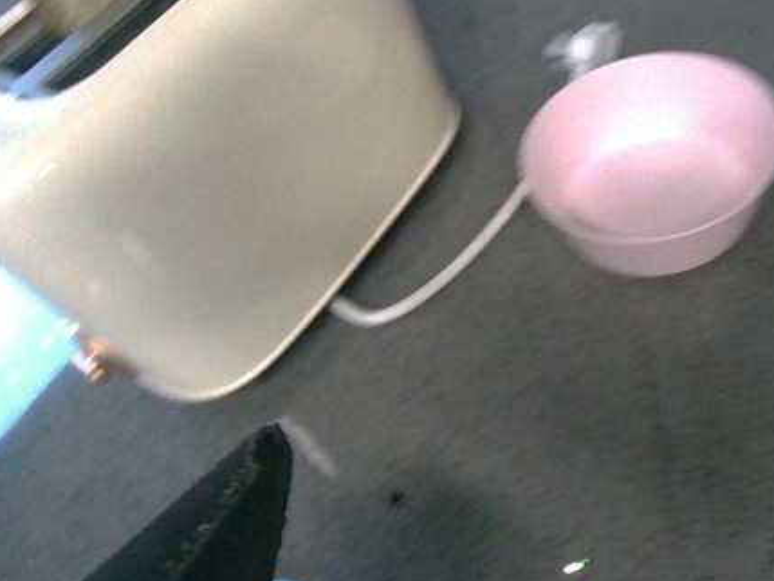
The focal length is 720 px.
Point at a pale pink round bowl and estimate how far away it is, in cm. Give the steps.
Pixel: (650, 161)
Opposite edges: (571, 242), (746, 67)
Span in the image = √((746 - 571)² + (242 - 67)²) = 247 px
Real span ≈ 11.7 cm
Distance from the camera = focal length × real span / span in the image = 720 × 11.7 / 247 = 34.1 cm
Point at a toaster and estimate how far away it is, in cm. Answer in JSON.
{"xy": [184, 166], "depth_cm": 28.1}
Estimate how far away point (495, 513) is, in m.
0.298
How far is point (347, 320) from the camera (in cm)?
37.6
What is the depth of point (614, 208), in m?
0.363
